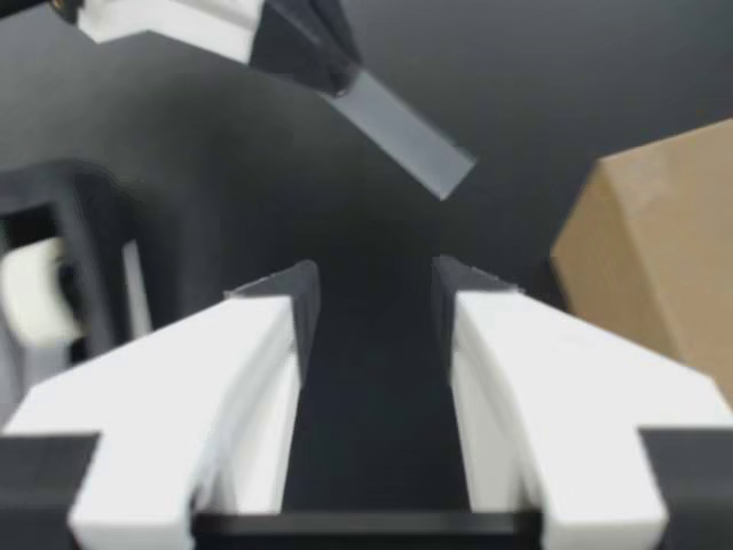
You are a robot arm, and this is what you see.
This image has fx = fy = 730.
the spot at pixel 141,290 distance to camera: 38.5 cm
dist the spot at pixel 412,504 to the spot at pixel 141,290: 17.8 cm
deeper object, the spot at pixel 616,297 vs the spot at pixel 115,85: The spot at pixel 115,85
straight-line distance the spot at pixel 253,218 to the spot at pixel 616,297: 19.7 cm
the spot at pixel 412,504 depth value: 35.4 cm
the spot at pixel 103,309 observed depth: 34.4 cm
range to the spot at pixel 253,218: 39.8 cm
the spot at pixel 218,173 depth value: 40.6 cm
